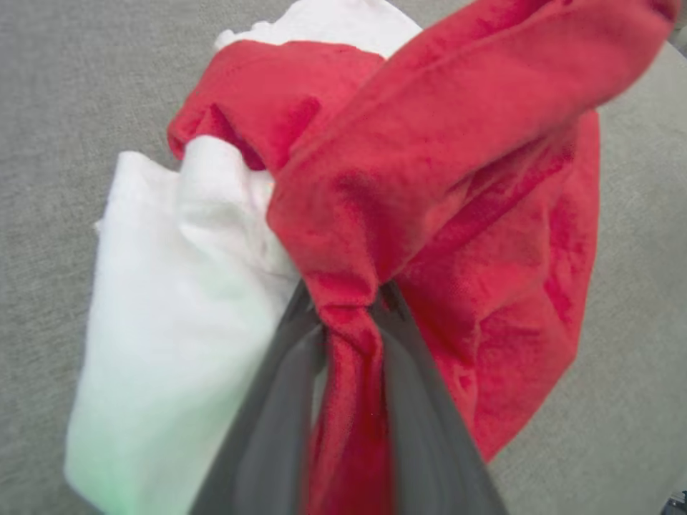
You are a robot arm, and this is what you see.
depth margin pixel (203, 67) over pixel (40, 104) (mm):
30
pixel (203, 67) to pixel (36, 183) dist (mm):
87
distance from camera to pixel (25, 325) (mm):
100
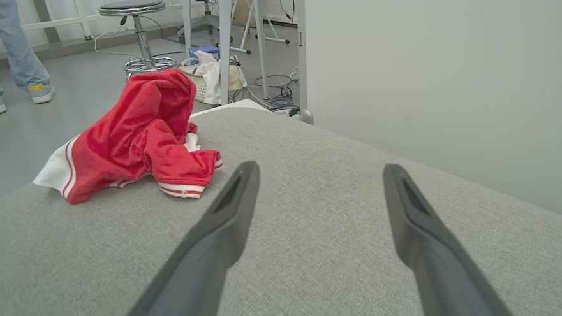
depth margin the garment at (133, 137) over pixel (334, 274) (mm):
127
pixel (96, 268) to the garment at (133, 137) dist (mm):
158
distance from camera to pixel (415, 211) (mm):
86
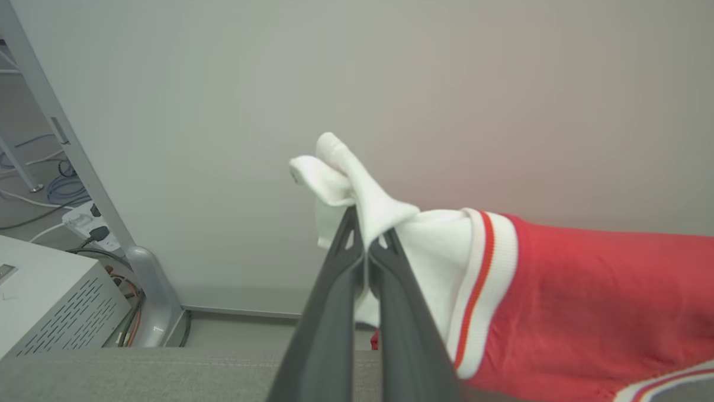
pixel (133, 396) to the plain wall at (391, 79) dist (mm):
332
distance from camera to pixel (134, 128) (mm):
302
